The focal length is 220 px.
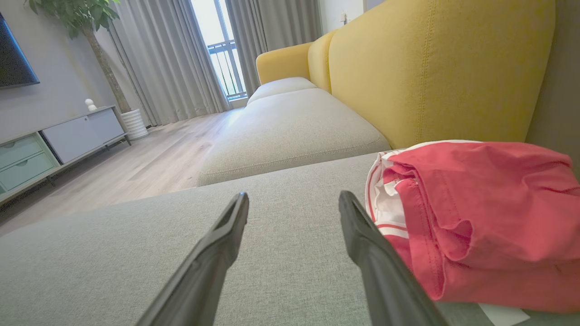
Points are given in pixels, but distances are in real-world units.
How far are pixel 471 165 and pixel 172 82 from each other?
4054 millimetres

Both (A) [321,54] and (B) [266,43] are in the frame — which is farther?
(B) [266,43]

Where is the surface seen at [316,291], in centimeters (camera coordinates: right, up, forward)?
(2.2, -9.7, 19.4)

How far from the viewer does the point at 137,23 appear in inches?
118.43

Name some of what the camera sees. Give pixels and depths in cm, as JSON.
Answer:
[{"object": "low cabinet", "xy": [55, 140], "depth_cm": 180.6}]

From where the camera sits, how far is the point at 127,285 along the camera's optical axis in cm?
23.5

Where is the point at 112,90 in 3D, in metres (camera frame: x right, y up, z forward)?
(-2.300, 1.164, 2.808)

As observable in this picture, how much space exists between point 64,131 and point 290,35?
2.887 m

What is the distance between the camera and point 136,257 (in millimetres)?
271

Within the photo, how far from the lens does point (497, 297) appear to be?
15.0 cm

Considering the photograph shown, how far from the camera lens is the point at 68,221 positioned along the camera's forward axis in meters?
0.424

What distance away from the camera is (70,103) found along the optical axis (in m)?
2.319

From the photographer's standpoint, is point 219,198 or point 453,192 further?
point 219,198

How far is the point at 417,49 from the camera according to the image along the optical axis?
46.9cm

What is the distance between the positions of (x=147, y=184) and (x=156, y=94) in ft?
8.670

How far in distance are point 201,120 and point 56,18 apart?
1857mm

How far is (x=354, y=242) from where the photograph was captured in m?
0.084

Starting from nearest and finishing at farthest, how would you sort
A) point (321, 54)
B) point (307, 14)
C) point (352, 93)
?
point (352, 93) → point (321, 54) → point (307, 14)
